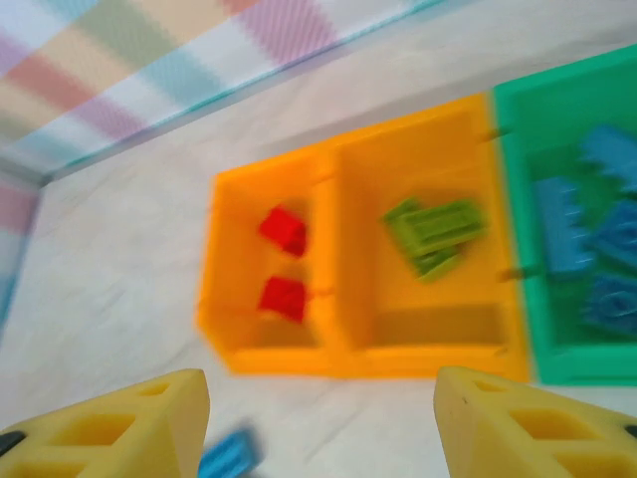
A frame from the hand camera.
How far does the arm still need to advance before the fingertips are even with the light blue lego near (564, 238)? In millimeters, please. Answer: 152 millimeters
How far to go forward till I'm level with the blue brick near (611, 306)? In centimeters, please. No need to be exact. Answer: 12 centimeters
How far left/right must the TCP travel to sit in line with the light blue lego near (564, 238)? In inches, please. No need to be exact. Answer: Right by 6 inches
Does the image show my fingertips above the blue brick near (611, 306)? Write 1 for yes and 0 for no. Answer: 0
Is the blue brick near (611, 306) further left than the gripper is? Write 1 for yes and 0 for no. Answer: 0
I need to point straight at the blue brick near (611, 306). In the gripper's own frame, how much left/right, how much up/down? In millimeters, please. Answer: Right by 174 millimeters; down by 64 millimeters
